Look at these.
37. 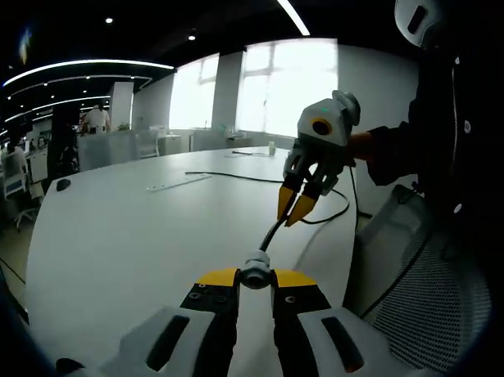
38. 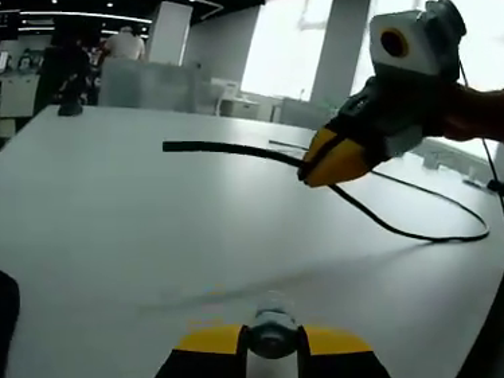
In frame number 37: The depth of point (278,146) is 275 centimeters.
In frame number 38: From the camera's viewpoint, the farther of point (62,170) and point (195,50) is point (195,50).
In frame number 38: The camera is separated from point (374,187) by 58 centimeters.
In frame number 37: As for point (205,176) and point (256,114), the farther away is point (256,114).
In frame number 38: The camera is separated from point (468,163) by 195 centimeters.
